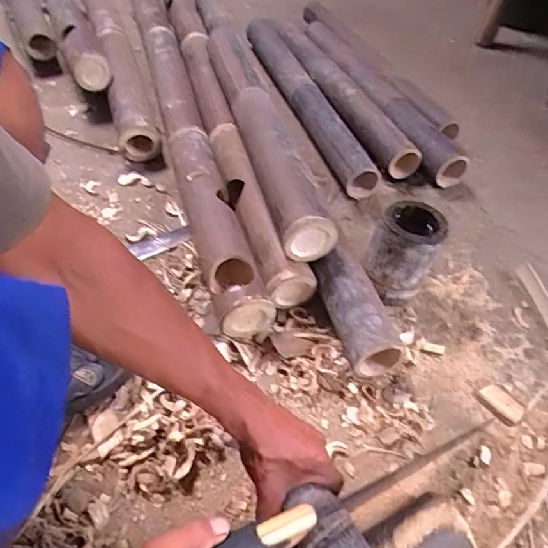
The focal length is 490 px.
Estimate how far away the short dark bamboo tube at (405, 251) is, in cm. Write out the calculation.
Endpoints: (432, 206), (384, 302)
Real size ≈ 16.4 cm
Size in the image = √((432 - 384)² + (302 - 206)²) = 107 px
Distance from the camera = focal length · real size / size in the image = 490 · 16.4 / 107 = 75.1 cm
